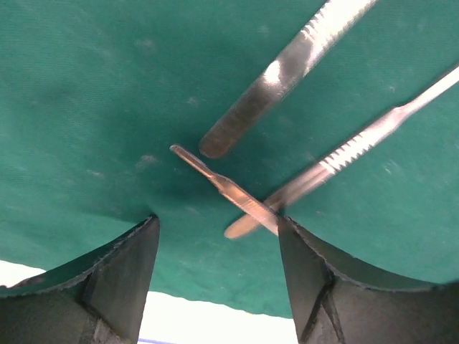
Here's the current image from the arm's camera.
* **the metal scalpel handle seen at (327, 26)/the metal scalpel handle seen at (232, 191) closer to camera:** the metal scalpel handle seen at (327, 26)
